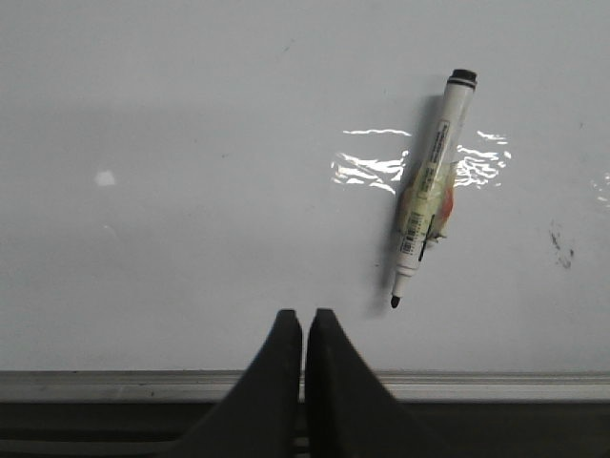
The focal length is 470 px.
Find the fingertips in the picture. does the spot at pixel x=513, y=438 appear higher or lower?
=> Lower
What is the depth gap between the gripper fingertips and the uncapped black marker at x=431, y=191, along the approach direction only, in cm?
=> Roughly 14 cm
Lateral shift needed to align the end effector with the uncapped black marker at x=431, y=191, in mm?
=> Right 70 mm
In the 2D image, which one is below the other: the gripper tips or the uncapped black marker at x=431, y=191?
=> The gripper tips
